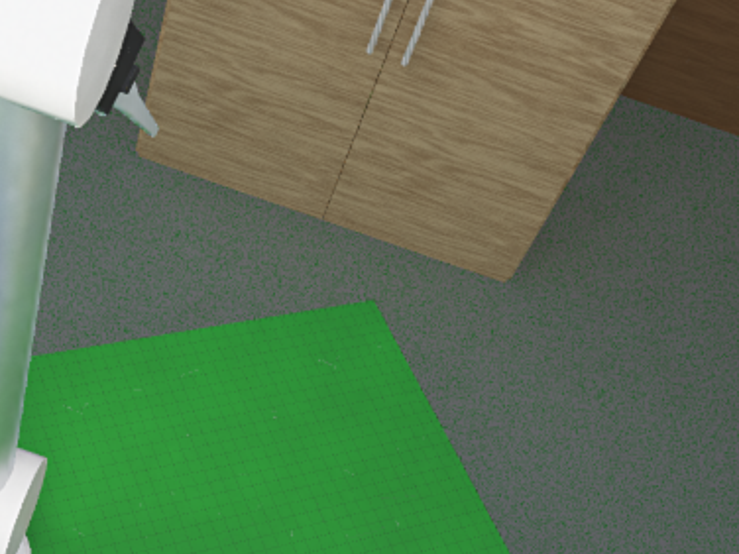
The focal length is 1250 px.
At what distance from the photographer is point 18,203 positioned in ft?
1.601

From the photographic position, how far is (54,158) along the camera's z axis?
0.488 metres

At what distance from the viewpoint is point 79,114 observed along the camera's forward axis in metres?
0.444

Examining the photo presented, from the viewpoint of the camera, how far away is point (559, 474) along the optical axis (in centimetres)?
214.1

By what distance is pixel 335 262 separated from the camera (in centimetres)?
231.4

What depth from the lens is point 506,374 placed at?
2257 millimetres

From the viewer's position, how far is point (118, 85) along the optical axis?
716 millimetres

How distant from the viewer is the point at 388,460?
3.046 feet

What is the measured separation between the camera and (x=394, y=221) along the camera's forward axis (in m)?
2.346
